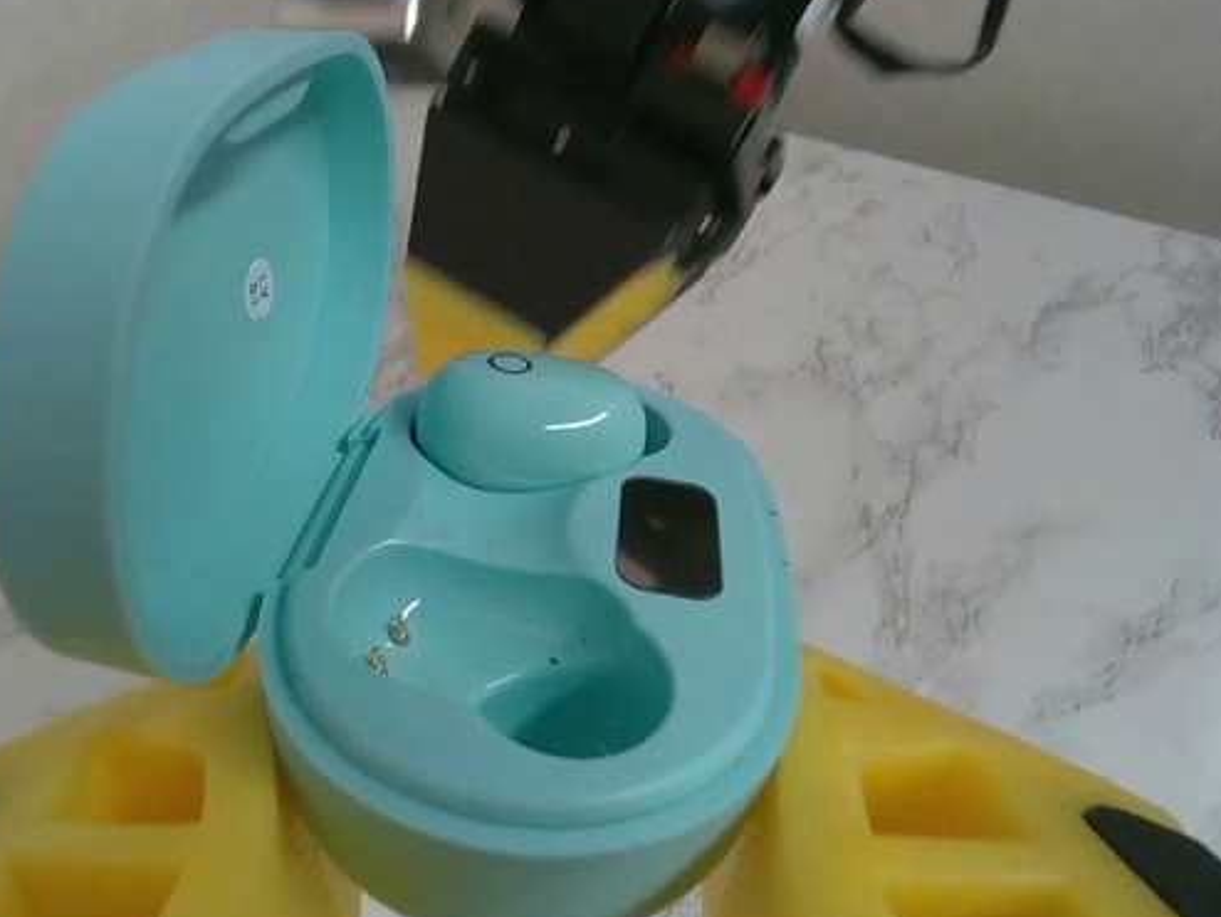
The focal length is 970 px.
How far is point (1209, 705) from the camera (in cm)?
36.4
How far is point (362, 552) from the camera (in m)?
0.08
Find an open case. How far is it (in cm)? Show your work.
Pixel: (552, 895)
Edge pixels: (39, 167), (700, 872)
Size in pixels = sqrt((700 - 39)**2 + (872 - 167)**2) = 966 px
Actual size ~ 6.0 cm
Distance from the camera = focal length * actual size / size in pixels = 970 * 6.0 / 966 = 6.0 cm
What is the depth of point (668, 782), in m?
0.06
